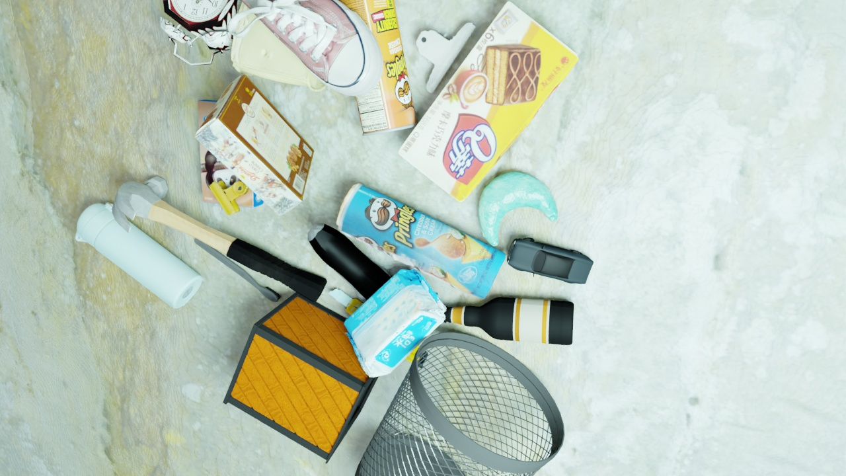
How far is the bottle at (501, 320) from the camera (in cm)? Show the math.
Edge pixels: (445, 314), (573, 322)
True size across the line of sight: about 17.8 cm
Apparent size = sqrt((573 - 445)^2 + (322 - 314)^2) = 128 px
Focal length: about 610 px
Distance from the camera = focal length * true size / apparent size = 610 * 17.8 / 128 = 84.8 cm
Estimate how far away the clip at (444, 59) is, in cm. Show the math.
Edge pixels: (470, 22), (427, 90)
True size across the line of sight: about 10.6 cm
Apparent size = sqrt((470 - 427)^2 + (90 - 22)^2) = 80 px
Distance from the camera = focal length * true size / apparent size = 610 * 10.6 / 80 = 80.8 cm
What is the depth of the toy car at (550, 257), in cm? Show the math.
Edge pixels: (508, 249), (589, 272)
True size across the line of sight: about 11.1 cm
Apparent size = sqrt((589 - 508)^2 + (272 - 249)^2) = 84 px
Distance from the camera = focal length * true size / apparent size = 610 * 11.1 / 84 = 80.6 cm
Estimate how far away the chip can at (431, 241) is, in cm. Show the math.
Edge pixels: (341, 203), (495, 277)
True size across the line of sight: about 23.4 cm
Apparent size = sqrt((495 - 341)^2 + (277 - 203)^2) = 171 px
Distance from the camera = focal length * true size / apparent size = 610 * 23.4 / 171 = 83.5 cm
